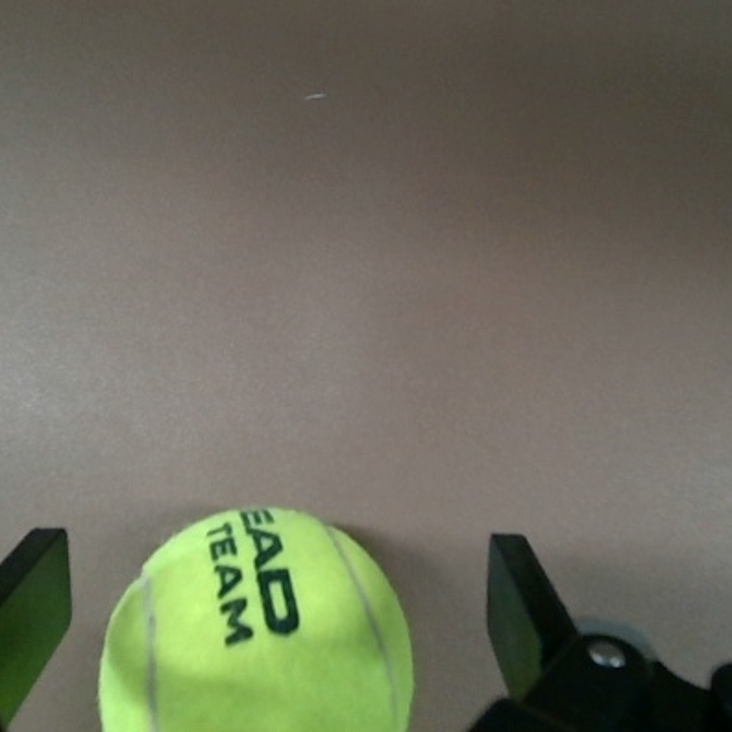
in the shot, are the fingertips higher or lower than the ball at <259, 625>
Higher.
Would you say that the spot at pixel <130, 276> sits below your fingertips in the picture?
No.
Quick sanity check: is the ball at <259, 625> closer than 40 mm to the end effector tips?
Yes.
